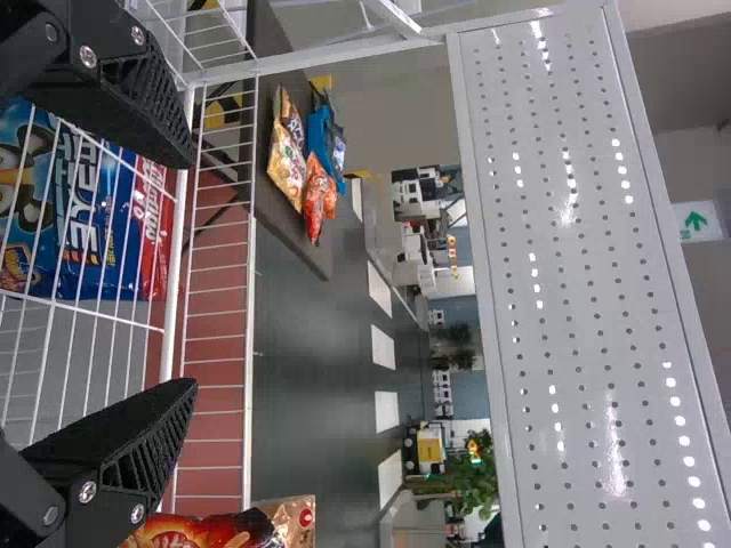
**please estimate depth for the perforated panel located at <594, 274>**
approximately 426 mm

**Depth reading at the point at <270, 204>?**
approximately 1283 mm

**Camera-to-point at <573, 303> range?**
approximately 423 mm

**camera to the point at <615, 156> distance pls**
approximately 451 mm

